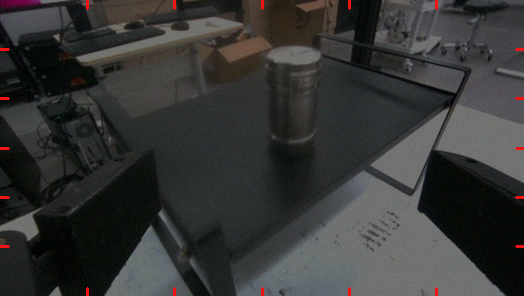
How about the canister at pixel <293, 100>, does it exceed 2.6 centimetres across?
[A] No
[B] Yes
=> [B]
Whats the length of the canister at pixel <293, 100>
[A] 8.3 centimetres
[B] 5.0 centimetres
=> [A]
